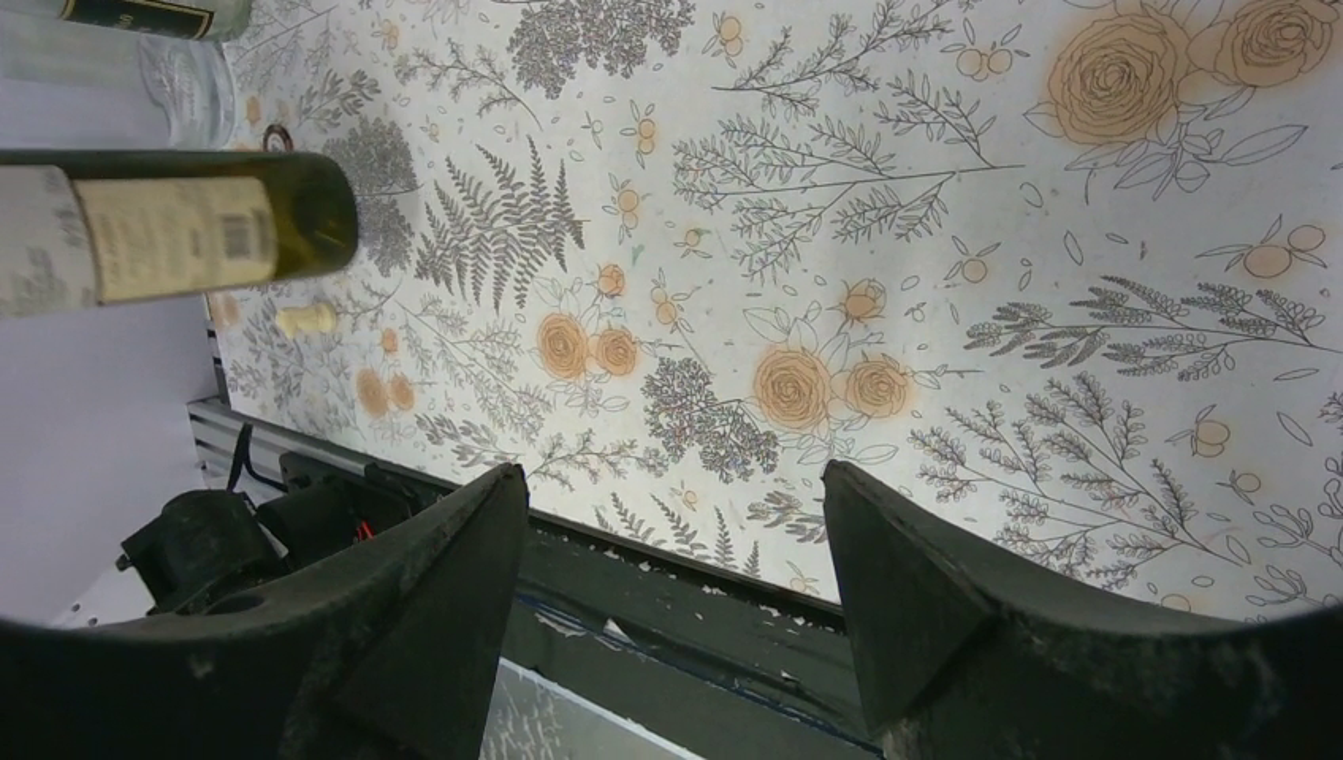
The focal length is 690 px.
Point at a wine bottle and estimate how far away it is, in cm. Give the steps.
Location: (132, 225)
Edges: (178, 152), (178, 293)
Span in the image = 293 - 152 = 141 px
Real span ≈ 6.8 cm
Depth = focal length · real span / span in the image = 690 · 6.8 / 141 = 33.3 cm
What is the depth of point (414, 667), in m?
0.087
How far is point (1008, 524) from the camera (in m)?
0.286
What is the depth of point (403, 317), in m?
0.486
